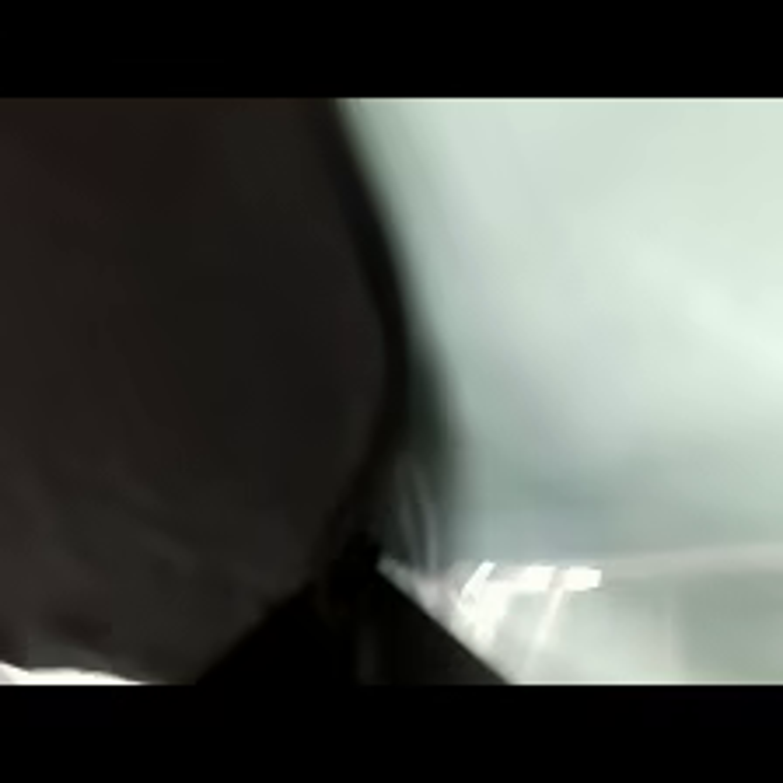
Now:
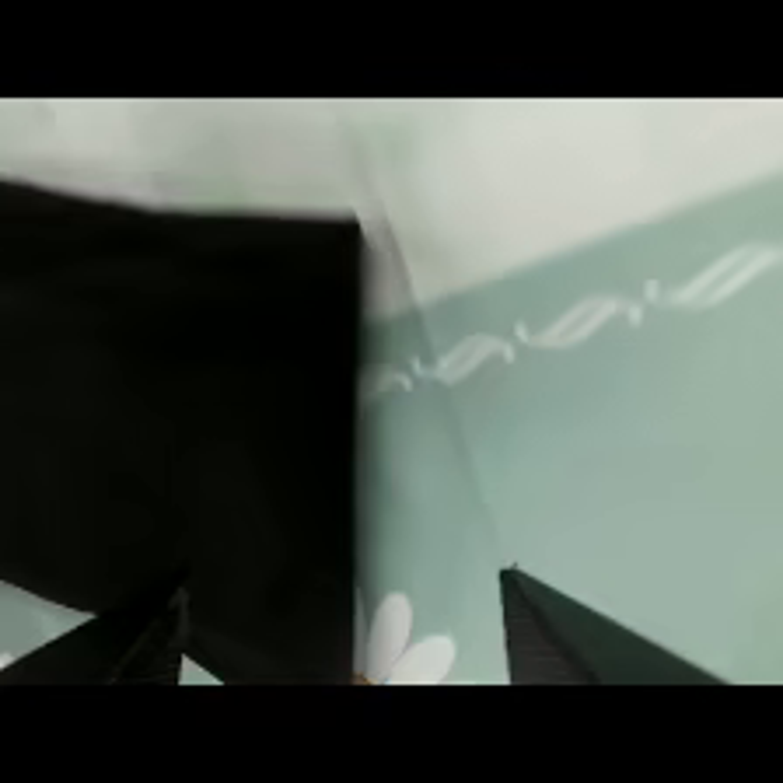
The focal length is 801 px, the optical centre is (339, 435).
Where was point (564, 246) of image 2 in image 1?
out of view
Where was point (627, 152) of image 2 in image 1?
out of view
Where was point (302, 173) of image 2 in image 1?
out of view
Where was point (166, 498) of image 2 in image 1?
out of view
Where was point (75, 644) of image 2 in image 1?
on the gripper
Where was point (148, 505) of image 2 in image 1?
out of view
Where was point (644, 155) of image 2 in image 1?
out of view
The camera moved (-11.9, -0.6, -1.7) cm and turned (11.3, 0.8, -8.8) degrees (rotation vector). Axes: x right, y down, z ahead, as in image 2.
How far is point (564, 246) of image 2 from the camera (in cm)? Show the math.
In image 1: out of view, so can't triangulate
Depth ≈ 20.5 cm
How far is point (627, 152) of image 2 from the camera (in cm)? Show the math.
In image 1: out of view, so can't triangulate
Depth ≈ 19.0 cm
